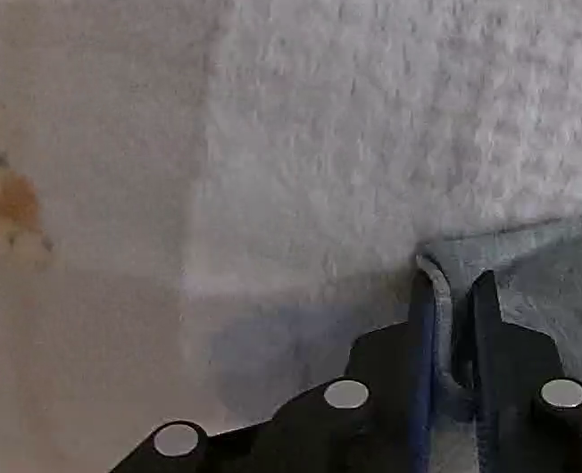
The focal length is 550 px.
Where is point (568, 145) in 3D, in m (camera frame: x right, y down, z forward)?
(0.058, -0.019, 0.104)

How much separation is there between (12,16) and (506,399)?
13.3 cm

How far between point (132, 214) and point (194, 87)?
0.035m

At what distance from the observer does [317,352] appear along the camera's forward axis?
0.443 feet

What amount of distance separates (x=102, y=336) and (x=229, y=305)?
0.042 meters

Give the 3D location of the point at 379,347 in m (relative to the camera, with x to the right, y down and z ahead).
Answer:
(0.015, 0.020, 0.098)

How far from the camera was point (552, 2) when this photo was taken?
0.093 meters

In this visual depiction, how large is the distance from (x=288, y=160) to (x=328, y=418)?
0.057 m

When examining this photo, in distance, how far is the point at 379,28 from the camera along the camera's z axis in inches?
4.02

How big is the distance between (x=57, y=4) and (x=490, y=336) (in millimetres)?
117

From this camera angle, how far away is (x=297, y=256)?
4.93 inches

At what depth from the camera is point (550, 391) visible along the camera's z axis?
0.249ft

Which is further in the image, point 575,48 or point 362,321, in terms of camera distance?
point 362,321

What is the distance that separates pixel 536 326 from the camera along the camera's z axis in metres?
0.114

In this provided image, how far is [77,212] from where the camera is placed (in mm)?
131

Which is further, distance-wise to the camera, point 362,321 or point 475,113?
point 362,321

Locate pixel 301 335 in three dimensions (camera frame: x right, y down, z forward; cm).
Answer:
(0.2, 2.4, 13.4)

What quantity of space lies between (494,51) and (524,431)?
0.073 m

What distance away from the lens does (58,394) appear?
15.9 cm

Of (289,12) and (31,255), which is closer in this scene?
(289,12)

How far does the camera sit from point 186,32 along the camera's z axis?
0.359ft
